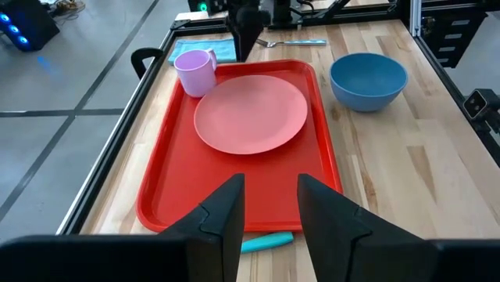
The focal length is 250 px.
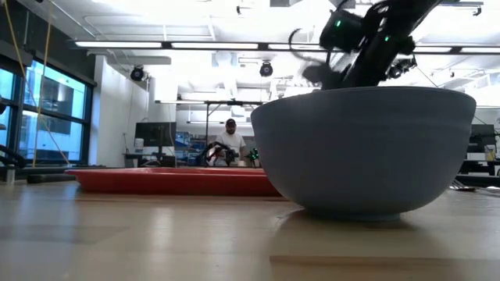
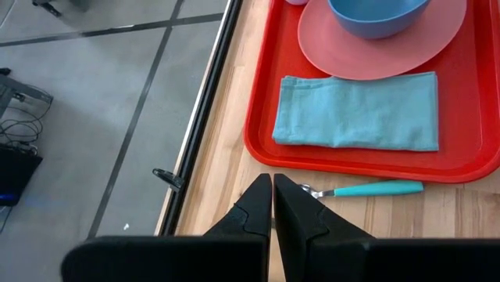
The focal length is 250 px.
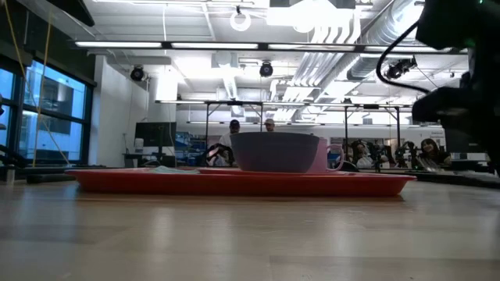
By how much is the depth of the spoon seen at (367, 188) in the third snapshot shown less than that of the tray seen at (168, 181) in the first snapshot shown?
13.8 centimeters.
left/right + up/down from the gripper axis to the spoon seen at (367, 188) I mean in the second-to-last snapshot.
14.8 centimeters to the right, then 12.2 centimeters down.
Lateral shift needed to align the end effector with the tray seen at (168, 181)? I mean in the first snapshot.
17.0 centimeters to the left.
